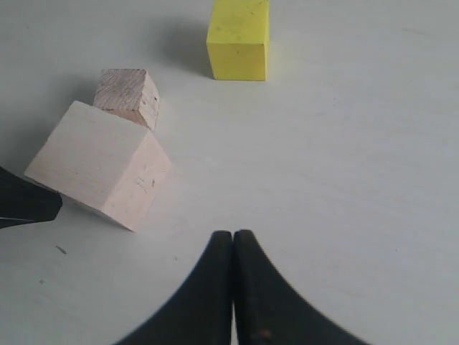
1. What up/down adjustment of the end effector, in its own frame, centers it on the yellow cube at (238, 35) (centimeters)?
6.5 cm up
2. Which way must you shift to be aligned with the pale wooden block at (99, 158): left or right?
Left
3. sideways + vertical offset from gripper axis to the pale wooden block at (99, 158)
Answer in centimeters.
10.7 cm left / 3.0 cm down
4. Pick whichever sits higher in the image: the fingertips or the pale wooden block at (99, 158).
The pale wooden block at (99, 158)
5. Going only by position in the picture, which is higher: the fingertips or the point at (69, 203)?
The point at (69, 203)
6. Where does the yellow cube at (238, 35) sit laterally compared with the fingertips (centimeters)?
1.2 cm right
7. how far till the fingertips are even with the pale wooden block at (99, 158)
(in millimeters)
Around 179 mm
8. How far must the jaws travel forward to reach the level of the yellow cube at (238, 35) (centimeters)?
Around 28.2 cm
